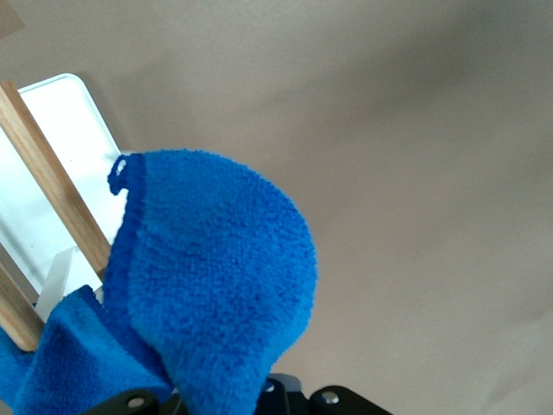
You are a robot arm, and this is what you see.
**Estimate depth: the towel near (x=217, y=287).
[A] 0.192 metres [B] 0.093 metres [C] 0.045 metres**
B

**What distance is the spot at (x=49, y=389) from the camera at?
[A] 0.080 metres [B] 0.134 metres**
B

**What distance is the spot at (x=85, y=238) from the camera at?
[A] 0.202 metres [B] 0.099 metres**
A

**Depth reading at the spot at (x=404, y=283)?
[A] 0.449 metres [B] 0.222 metres**
A

